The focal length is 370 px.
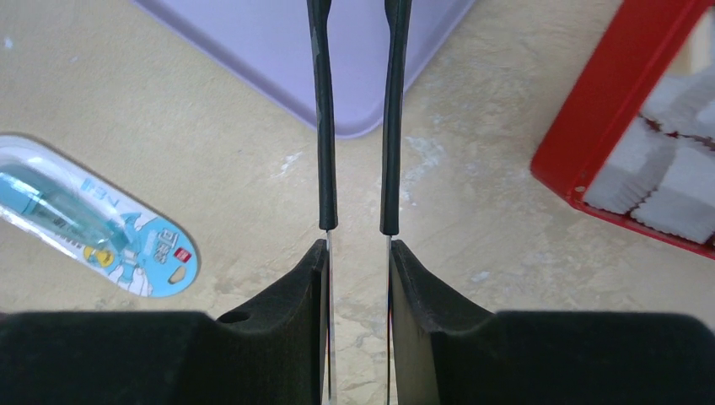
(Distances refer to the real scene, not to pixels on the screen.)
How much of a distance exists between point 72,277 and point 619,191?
1.454 ft

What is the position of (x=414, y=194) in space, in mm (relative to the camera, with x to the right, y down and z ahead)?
(38, -11, 282)

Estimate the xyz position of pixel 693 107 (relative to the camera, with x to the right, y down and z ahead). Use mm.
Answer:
(221, -68, 244)

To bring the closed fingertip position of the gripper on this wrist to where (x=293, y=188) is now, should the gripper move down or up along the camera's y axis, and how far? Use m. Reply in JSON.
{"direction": "up", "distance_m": 0.030}

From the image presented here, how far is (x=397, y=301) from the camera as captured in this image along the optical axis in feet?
0.334

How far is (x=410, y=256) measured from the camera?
0.120 metres

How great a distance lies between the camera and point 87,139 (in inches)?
10.00

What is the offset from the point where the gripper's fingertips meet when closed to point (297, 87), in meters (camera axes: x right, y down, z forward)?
(-0.043, -0.096, 0.093)

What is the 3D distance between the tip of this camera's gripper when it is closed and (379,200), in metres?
0.136

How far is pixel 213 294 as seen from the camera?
314 millimetres

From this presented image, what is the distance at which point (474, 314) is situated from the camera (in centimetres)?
7.5

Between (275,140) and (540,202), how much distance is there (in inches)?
8.26

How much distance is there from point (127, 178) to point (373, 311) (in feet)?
0.735

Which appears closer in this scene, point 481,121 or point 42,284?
point 481,121

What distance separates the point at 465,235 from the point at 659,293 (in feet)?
0.661

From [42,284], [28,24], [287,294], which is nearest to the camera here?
[287,294]

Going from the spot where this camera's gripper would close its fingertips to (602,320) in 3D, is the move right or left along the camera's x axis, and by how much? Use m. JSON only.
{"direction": "right", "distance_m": 0.024}

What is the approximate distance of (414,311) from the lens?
7.6cm

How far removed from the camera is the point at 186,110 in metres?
0.249

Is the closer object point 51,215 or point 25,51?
point 25,51

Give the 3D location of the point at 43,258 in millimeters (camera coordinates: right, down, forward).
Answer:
(-260, 40, 293)

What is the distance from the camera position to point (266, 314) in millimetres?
74

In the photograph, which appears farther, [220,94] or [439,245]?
[439,245]

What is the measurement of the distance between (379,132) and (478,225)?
0.112 metres

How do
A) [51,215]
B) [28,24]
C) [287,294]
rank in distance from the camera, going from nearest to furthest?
[287,294], [28,24], [51,215]

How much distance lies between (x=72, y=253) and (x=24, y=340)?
12.85 inches

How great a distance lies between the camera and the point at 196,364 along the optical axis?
0.035 m
